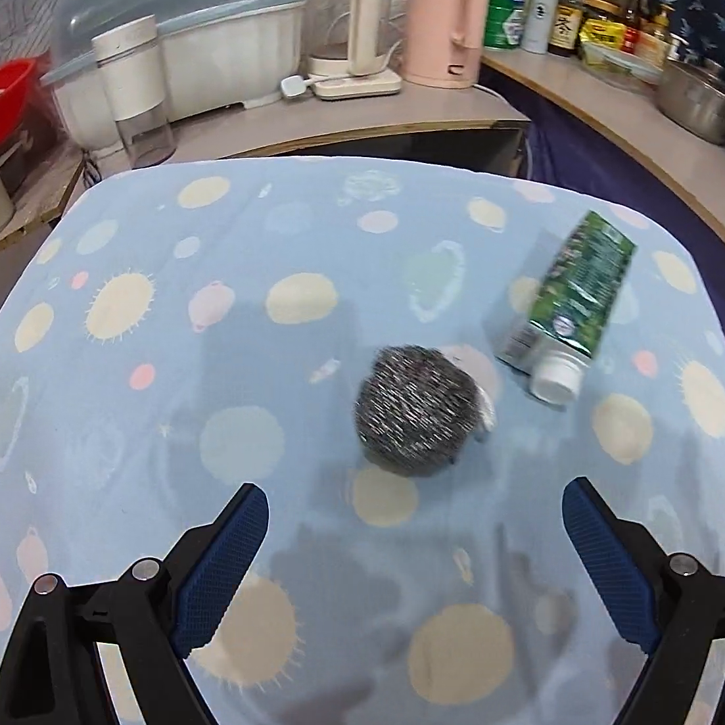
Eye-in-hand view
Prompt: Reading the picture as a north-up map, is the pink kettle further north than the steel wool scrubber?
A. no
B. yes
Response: B.

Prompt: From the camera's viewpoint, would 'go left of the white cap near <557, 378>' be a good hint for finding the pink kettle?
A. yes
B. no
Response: A.

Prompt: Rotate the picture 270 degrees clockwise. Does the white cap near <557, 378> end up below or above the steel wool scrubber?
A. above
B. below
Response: A.

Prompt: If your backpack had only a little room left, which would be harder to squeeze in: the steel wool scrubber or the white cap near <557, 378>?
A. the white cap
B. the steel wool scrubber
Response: B.

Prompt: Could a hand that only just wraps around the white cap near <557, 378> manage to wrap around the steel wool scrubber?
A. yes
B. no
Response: B.

